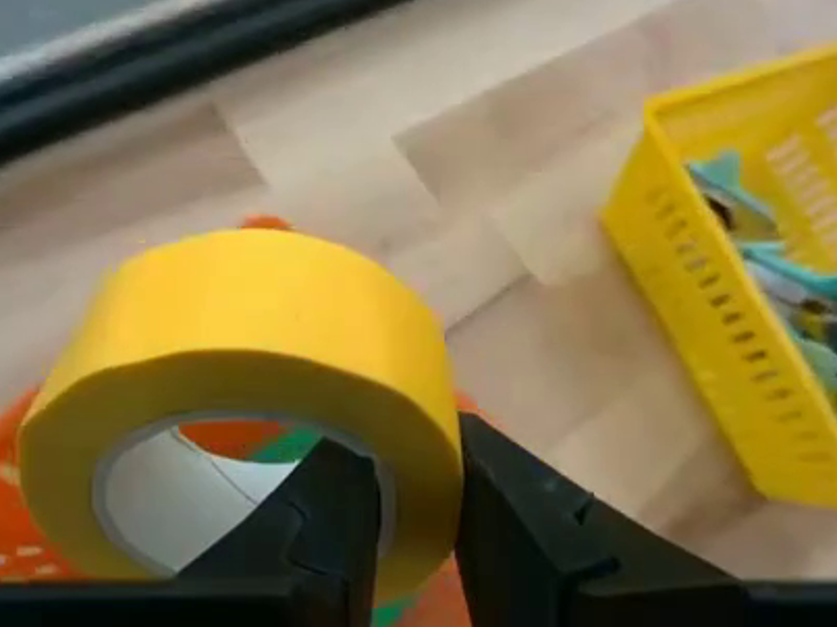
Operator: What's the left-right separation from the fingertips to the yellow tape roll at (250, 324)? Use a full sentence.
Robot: The left/right displacement of the yellow tape roll at (250, 324) relative to the tool tip is 0.022 metres to the left.
